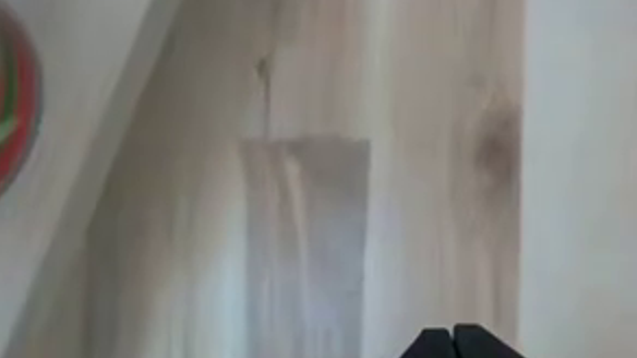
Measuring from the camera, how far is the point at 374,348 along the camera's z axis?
19.4 cm

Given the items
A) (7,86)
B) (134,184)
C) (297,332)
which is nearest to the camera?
(7,86)

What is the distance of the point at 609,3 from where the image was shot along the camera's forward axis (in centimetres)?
19.7

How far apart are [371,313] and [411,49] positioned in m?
0.077

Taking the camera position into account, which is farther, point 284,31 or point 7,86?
point 284,31

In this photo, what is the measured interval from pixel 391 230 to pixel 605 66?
0.075 m

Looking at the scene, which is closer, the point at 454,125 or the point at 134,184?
the point at 454,125

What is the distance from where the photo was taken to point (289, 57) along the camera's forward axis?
218 millimetres

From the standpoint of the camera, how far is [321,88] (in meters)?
0.213

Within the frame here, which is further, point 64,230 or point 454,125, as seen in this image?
point 454,125

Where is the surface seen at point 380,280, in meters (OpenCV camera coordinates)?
(0.018, 0.029, 0.197)

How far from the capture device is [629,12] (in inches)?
7.67

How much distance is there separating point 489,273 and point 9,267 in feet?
0.399

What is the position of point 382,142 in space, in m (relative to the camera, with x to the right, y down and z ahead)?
(0.019, -0.010, 0.205)

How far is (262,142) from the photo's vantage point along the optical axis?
214mm

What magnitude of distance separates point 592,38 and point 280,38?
0.091 m

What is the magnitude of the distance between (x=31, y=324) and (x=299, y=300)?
0.069 meters

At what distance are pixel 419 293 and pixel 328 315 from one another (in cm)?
2.7

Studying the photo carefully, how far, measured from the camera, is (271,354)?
20.1cm

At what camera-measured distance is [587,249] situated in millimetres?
184

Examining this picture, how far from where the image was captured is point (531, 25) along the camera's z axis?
201 mm

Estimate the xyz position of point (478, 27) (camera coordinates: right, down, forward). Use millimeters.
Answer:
(47, -44, 205)

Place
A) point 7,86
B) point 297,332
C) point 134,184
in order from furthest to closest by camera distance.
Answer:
point 134,184 > point 297,332 > point 7,86
